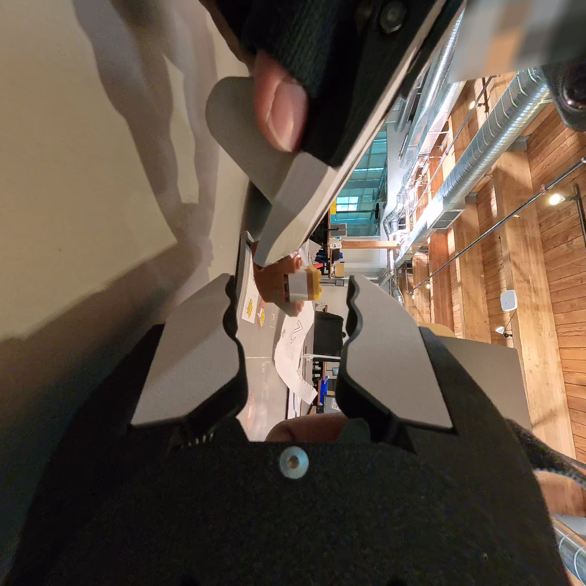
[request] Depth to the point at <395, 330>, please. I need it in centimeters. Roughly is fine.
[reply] The camera is 9 centimeters from the point at <395, 330>.
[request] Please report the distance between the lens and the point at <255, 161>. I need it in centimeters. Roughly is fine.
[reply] The depth is 10 centimeters.
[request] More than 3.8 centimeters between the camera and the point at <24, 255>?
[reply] Yes.
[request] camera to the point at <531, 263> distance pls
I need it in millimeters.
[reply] The depth is 3034 millimeters.
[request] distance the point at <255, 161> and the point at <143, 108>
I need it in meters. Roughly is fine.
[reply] Best guess: 0.05 meters.
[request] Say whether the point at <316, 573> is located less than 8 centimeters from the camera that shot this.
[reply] Yes.
